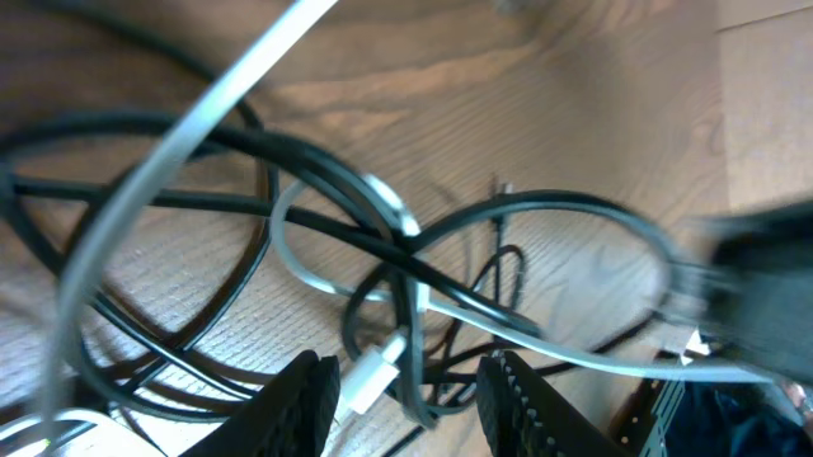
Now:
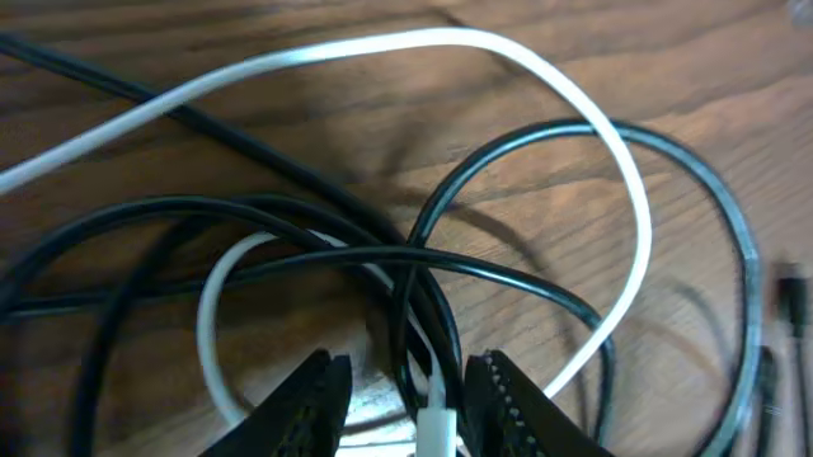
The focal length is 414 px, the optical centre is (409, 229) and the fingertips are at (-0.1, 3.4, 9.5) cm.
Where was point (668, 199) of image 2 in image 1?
[411, 129]
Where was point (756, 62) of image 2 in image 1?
[472, 37]
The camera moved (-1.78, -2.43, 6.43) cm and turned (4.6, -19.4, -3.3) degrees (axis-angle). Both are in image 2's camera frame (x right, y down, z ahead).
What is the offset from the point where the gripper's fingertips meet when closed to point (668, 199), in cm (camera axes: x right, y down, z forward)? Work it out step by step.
In image 1: (411, 129)
Lens distortion: small
Without the rotation = (411, 129) rotated by (-4.6, 19.4, 3.3) degrees = (561, 163)
Parallax in x = 561 - 668 = -107 px
Pixels from centre = 561 - 409 = 152 px
Depth = (focal length × move right - pixels from centre × move ahead) / parallax = (414 × (-1.78) - 152 × 6.43) / (-107) = (-736.92 - 977.36) / (-107) = -1714.28 / (-107) = 16.0 cm
Right of the camera = (x - centre x) × depth / focal length = (668 - 409) × 16.0 / 414 = 10.0 cm
Down from the camera = (y - centre y) × depth / focal length = (199 - 229) × 16.0 / 414 = -1.2 cm
From the fingertips = (right, down, depth) - fingertips = (10.0, -1.2, 16.0) - (-0.1, 3.4, 9.5) = (10.1, -4.6, 6.5) cm
Between the fingers? no
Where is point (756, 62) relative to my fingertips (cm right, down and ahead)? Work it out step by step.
In image 1: (472, 37)
Lens distortion: small
Without the rotation = (472, 37) rotated by (-4.6, 19.4, 3.3) degrees = (636, 64)
Parallax in x = 636 - 756 = -120 px
Pixels from centre = 636 - 409 = 227 px
Depth = (focal length × move right - pixels from centre × move ahead) / parallax = (414 × (-1.78) - 227 × 6.43) / (-120) = (-736.92 - 1459.61) / (-120) = -2196.53 / (-120) = 18.3 cm
Right of the camera ≈ 15.5 cm
Down from the camera ≈ -7.5 cm
From the fingertips = (right, down, depth) - fingertips = (15.5, -7.5, 18.3) - (-0.1, 3.4, 9.5) = (15.6, -10.9, 8.8) cm
Between the fingers? no
